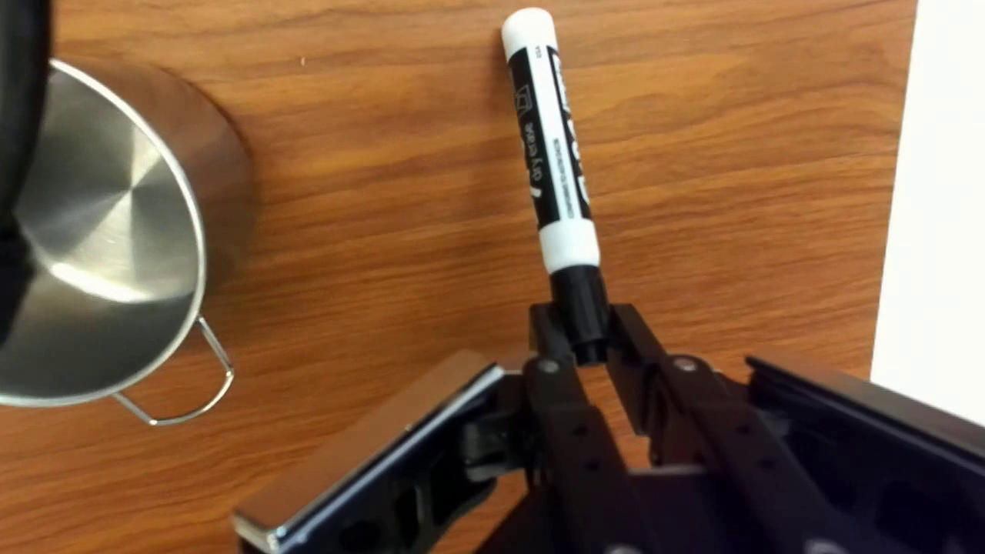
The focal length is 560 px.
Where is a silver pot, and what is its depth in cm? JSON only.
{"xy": [138, 187], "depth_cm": 20.4}
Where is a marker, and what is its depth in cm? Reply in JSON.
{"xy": [565, 228], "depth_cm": 16.7}
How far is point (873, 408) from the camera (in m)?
0.104
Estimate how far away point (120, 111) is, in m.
0.195
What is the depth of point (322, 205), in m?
0.215
